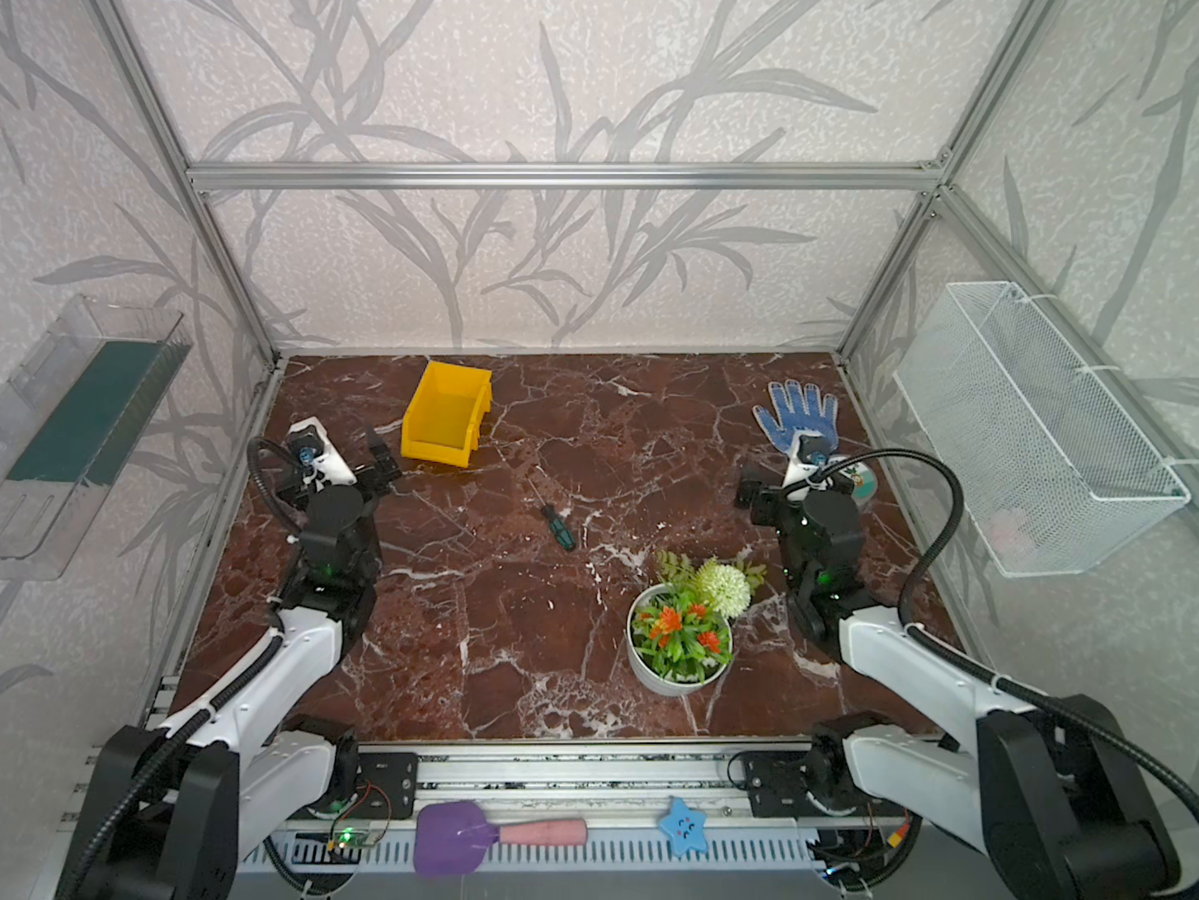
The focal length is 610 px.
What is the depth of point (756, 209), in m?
1.04
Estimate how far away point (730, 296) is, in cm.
118.3
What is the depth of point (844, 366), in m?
1.27
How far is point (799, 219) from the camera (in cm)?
106.1
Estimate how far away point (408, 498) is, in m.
1.03
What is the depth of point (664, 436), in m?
1.11
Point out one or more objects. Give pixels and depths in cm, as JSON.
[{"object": "white wire mesh basket", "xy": [1044, 487], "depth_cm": 78.4}, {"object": "white pot with flowers", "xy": [679, 629], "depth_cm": 68.9}]
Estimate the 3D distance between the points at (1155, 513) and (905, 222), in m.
0.60
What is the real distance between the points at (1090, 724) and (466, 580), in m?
0.71
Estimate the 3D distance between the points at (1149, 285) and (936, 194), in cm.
36.1
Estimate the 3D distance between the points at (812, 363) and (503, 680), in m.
0.86
